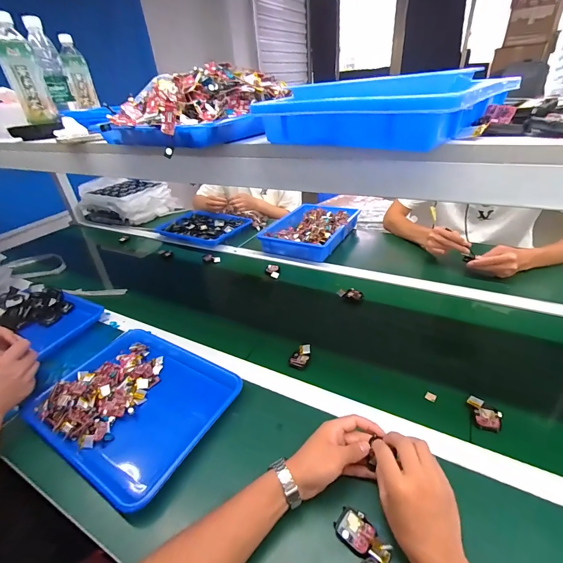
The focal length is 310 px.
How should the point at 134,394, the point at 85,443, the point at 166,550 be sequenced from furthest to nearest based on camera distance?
1. the point at 134,394
2. the point at 85,443
3. the point at 166,550

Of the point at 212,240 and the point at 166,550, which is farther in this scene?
the point at 212,240

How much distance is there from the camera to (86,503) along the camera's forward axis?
60.6 cm

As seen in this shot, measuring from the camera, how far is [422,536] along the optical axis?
12.31 inches

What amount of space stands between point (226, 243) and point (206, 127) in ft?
2.46

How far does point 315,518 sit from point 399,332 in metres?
0.53

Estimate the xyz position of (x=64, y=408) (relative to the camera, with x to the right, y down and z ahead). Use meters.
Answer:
(-0.374, 0.219, 0.537)

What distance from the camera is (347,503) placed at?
1.324 ft

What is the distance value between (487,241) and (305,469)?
3.080 feet

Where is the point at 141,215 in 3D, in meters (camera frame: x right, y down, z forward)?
(-0.573, -0.269, 1.275)

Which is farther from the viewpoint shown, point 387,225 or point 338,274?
point 387,225

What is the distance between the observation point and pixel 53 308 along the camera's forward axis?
2.685 feet

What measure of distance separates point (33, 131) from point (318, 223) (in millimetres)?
760

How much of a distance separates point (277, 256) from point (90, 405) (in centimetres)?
61.7

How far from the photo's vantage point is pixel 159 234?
1.19 metres

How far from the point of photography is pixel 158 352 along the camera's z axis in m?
0.67

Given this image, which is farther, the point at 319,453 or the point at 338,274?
the point at 338,274

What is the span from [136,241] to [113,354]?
2.533 ft

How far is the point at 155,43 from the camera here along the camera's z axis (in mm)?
2106

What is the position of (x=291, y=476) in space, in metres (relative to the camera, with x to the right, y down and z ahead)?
(0.013, 0.243, 0.388)

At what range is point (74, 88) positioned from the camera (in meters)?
0.81

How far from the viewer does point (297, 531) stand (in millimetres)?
382

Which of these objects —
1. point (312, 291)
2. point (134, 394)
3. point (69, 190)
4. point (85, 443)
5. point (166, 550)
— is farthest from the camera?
point (69, 190)
